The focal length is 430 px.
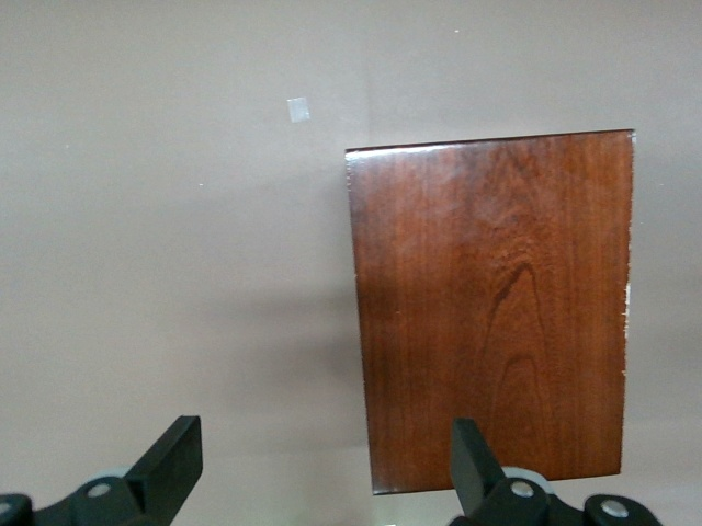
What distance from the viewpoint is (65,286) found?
0.598m

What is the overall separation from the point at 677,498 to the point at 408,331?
618mm

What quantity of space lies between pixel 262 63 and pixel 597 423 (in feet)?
1.879

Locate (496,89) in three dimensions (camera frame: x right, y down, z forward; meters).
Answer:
(0.189, -0.238, 0.563)

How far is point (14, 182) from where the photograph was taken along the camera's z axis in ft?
1.879

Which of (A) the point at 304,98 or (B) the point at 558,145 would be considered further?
(A) the point at 304,98

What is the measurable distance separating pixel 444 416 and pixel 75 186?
55.9 cm

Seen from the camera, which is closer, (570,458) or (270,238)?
(570,458)

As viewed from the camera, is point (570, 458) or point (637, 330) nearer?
point (570, 458)

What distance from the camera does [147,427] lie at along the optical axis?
636mm

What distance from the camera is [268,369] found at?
2.046ft

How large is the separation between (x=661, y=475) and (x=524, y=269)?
537 mm

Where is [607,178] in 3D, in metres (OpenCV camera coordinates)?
(0.227, -0.081, 0.379)

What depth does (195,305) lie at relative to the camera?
0.606 metres

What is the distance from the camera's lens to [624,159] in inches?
14.81

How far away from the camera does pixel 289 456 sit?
0.648 meters

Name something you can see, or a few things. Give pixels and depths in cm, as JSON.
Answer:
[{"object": "small pale tape scrap", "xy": [297, 109], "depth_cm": 56.3}]

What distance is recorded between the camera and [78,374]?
24.42 inches
